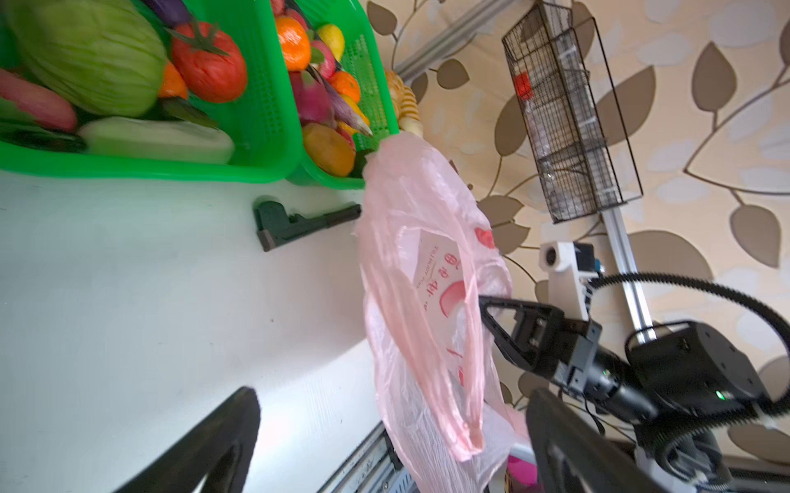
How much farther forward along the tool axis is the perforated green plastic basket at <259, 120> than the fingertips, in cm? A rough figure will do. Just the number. 32
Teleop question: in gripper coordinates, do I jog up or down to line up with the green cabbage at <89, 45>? up
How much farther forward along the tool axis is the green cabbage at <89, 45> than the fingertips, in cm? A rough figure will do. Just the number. 19
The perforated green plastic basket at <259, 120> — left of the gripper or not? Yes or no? yes
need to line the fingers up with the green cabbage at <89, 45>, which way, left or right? left
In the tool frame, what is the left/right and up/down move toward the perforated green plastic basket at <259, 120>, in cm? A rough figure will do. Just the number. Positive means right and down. (-17, -7)
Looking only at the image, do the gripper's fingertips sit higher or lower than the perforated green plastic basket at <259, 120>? lower
